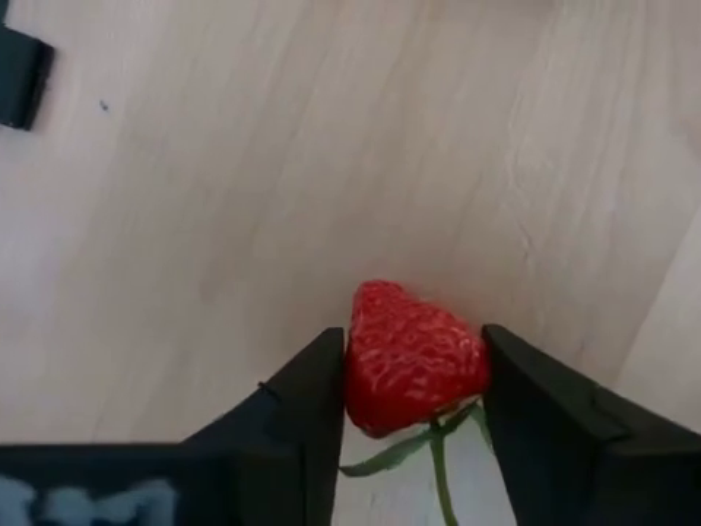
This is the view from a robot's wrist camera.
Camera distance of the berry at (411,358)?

about 8.8 centimeters

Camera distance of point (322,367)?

about 8.2 centimeters

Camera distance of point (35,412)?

about 14.0 centimeters

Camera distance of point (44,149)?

about 13.7 centimeters

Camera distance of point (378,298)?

about 10.3 centimeters

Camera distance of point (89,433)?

about 13.6 centimeters

